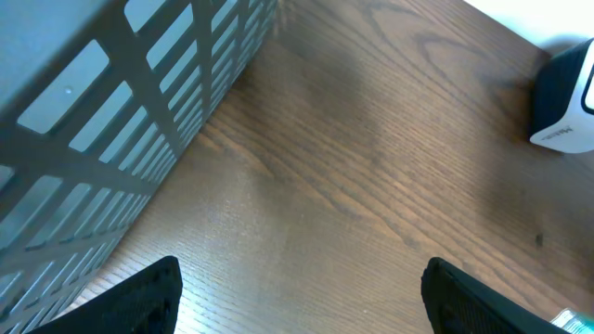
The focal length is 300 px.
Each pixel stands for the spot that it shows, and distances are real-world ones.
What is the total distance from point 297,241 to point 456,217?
7.75 inches

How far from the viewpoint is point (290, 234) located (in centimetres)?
31.6

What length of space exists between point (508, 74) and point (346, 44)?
0.241 m

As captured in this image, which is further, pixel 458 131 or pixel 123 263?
pixel 458 131

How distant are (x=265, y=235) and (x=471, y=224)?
24.8 cm

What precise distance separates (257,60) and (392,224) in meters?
0.242

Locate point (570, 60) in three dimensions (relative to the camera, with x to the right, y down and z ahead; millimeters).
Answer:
(329, -130, 363)

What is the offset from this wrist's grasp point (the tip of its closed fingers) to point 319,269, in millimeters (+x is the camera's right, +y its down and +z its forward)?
(22, 73, 220)

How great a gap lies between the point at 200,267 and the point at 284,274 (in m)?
0.084

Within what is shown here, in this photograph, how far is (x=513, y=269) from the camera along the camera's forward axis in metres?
0.365

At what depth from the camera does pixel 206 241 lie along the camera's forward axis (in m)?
0.298

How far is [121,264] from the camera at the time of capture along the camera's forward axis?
0.279m

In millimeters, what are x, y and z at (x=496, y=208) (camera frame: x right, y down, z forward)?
(247, 51, 375)

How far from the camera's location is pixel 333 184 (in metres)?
0.336

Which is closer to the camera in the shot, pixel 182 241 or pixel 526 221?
pixel 182 241

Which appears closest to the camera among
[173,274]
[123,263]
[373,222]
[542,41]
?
[173,274]

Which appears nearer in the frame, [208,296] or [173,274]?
[173,274]

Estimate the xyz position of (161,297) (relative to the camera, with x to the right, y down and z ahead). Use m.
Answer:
(-0.041, 0.038, 0.088)

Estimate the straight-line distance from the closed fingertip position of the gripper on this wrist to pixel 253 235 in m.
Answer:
0.221

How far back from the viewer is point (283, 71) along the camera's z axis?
1.142ft

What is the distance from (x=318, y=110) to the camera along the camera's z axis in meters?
0.348

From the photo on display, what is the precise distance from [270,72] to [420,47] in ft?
0.678

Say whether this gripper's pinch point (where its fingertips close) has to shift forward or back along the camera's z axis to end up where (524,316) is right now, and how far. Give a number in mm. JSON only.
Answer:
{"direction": "back", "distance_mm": 37}

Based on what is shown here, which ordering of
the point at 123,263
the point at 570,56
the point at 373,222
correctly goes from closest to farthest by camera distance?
1. the point at 123,263
2. the point at 373,222
3. the point at 570,56

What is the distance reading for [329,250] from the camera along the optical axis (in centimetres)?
32.1

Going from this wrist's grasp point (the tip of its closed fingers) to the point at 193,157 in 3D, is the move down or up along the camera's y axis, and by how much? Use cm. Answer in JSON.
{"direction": "up", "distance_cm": 4.4}

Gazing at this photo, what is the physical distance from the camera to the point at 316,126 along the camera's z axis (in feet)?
1.129
